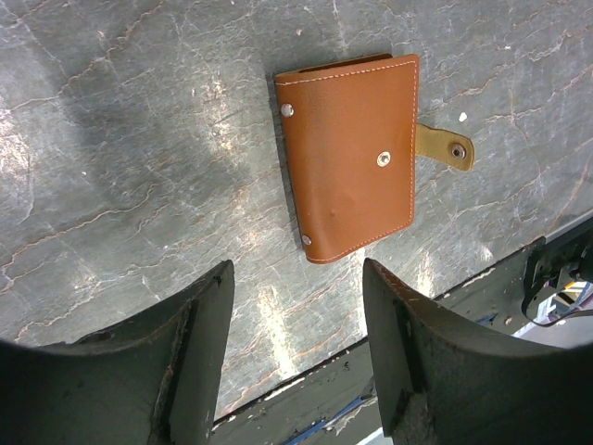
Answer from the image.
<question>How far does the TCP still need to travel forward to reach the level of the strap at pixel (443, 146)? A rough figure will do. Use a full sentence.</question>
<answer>The fingertips would draw level with the strap at pixel (443, 146) after a forward move of 9 cm.</answer>
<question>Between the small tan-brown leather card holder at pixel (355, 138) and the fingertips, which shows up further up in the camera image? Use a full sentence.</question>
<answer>The small tan-brown leather card holder at pixel (355, 138) is further up in the camera image.</answer>
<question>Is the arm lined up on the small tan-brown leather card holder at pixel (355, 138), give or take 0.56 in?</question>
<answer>No.</answer>
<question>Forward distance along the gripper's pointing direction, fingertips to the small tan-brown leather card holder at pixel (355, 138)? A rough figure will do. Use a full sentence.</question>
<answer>The small tan-brown leather card holder at pixel (355, 138) lies ahead of the gripper tips, along the gripper axis, by 8 cm.</answer>
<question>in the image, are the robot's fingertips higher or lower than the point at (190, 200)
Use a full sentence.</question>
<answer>In the image, the robot's fingertips appear lower than the point at (190, 200).</answer>
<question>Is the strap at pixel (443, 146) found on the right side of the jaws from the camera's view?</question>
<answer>Yes.</answer>
